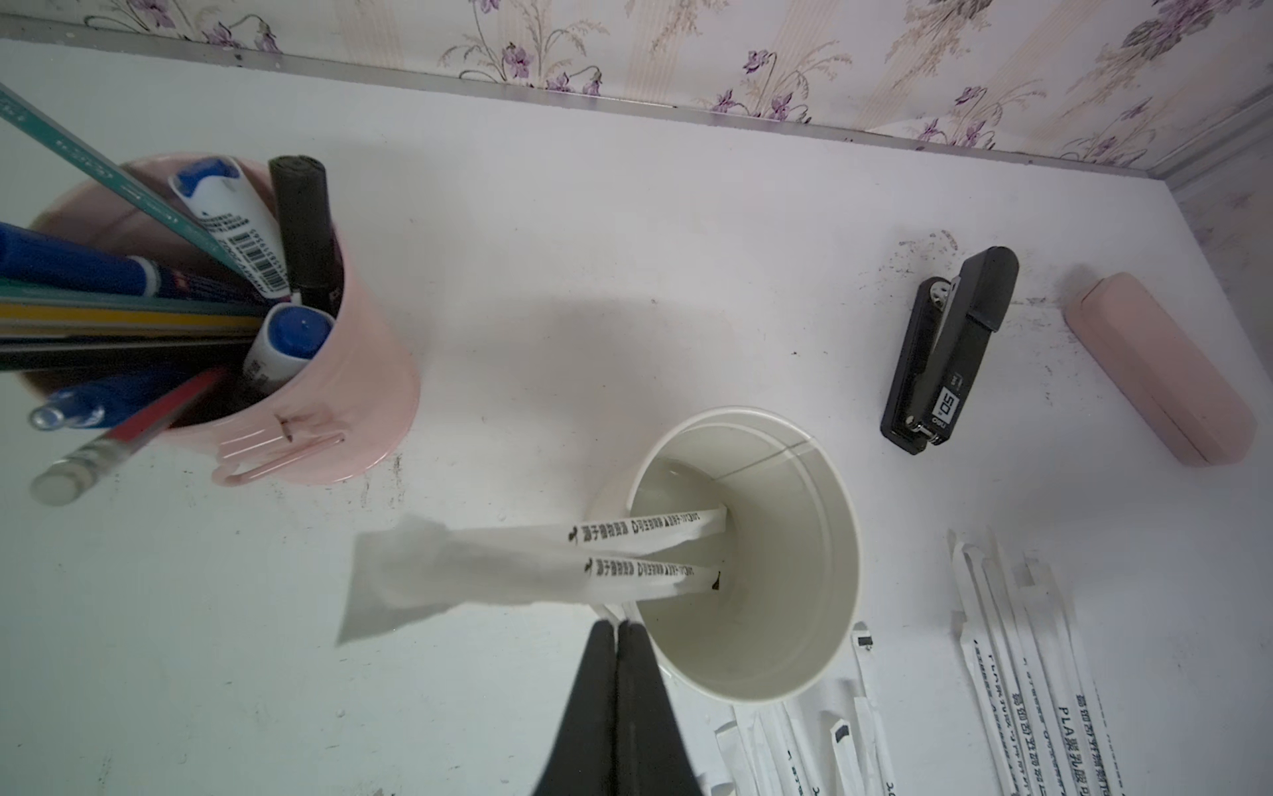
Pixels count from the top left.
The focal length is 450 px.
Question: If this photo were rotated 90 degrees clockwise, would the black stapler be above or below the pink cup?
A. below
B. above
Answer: A.

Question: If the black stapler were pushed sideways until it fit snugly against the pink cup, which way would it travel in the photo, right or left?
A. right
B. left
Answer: B.

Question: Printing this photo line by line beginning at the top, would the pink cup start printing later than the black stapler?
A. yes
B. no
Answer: A.

